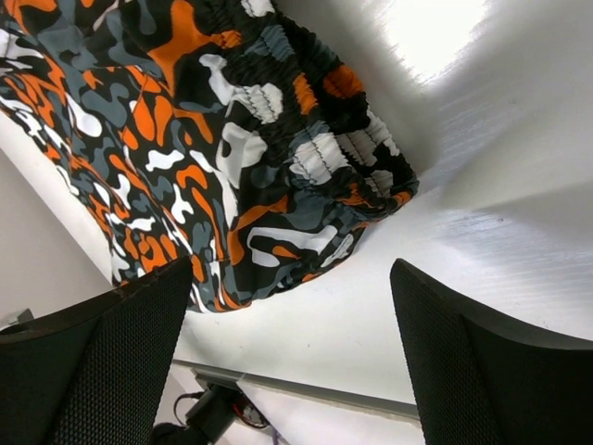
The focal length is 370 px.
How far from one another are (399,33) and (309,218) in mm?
84

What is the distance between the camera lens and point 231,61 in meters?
0.13

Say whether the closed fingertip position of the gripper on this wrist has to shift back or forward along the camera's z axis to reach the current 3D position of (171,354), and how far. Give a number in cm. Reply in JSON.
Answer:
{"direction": "back", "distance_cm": 2.1}

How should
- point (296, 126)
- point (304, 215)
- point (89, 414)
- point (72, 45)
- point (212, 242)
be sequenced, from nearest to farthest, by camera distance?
point (89, 414) < point (296, 126) < point (304, 215) < point (72, 45) < point (212, 242)

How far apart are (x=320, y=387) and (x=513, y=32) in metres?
0.32

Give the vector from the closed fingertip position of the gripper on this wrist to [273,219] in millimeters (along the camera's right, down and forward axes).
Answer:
(-9, -19, 23)

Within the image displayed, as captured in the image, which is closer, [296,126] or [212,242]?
[296,126]

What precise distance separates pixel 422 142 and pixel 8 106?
531mm

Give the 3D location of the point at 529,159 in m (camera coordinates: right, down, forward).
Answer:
(0.076, -0.020, 0.122)

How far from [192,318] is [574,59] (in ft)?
1.58

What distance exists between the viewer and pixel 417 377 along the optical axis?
113mm

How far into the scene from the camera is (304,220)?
171 mm

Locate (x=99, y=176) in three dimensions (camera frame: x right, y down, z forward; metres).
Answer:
(-0.226, -0.048, 0.397)

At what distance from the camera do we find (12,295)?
683 millimetres

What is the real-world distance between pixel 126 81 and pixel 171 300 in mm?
188

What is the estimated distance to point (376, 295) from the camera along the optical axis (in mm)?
214

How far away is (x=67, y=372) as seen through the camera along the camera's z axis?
72mm

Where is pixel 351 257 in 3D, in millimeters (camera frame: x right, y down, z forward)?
(27, 21, 209)

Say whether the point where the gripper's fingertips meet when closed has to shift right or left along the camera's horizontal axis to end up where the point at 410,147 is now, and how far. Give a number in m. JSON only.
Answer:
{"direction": "right", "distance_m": 0.049}

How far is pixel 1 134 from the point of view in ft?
2.07

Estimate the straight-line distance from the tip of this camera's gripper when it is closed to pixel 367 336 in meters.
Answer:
0.12

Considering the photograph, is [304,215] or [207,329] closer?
[304,215]

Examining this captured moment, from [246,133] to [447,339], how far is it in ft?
0.32

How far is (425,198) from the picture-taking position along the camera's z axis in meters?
0.16

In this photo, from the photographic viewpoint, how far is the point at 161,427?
0.51 metres

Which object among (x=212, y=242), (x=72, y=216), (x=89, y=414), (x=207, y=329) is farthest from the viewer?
(x=72, y=216)

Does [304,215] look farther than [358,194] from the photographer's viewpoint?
Yes
